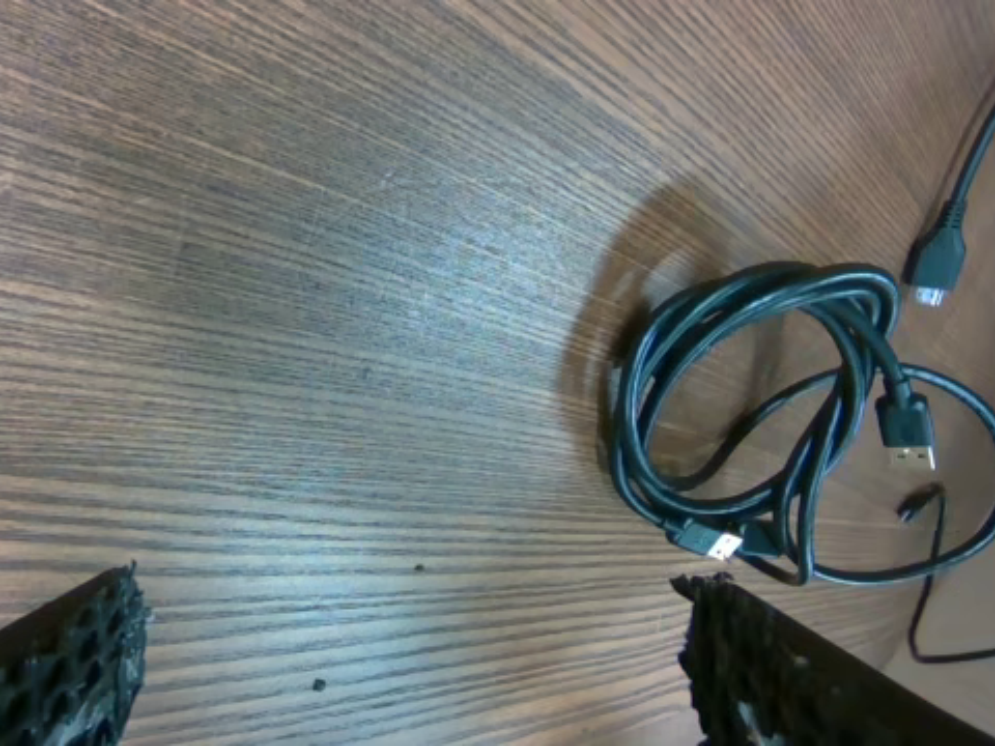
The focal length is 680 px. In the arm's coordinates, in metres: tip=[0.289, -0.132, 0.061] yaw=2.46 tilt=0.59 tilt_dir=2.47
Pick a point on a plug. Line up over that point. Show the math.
Plug: at (933, 268)
Spot straight below the gripper: (238, 396)
Offset right in the image ≈ 0.356 m
Offset up in the image ≈ -0.024 m, after correcting for the viewing angle (in raw pixels, the point is above the landing spot)
Image right, in the arm's axes = (cos(yaw), sin(yaw)) = (cos(2.46), sin(2.46)) = (-0.777, 0.630)
Image up, in the arm's axes = (-sin(yaw), cos(yaw)) = (-0.630, -0.777)
Move = offset right · image right + offset up · image up = 0.356 · (-0.777, 0.630) + (-0.024) · (-0.630, -0.777) = (-0.261, 0.243) m
Goal = tip + move = (0.289, -0.132) + (-0.261, 0.243) = (0.028, 0.111) m
Distance to move = √((-0.261)² + 0.243²) = 0.357 m
Lined up to begin with (within 0.02 m)? 0.357 ≥ 0.02, so no
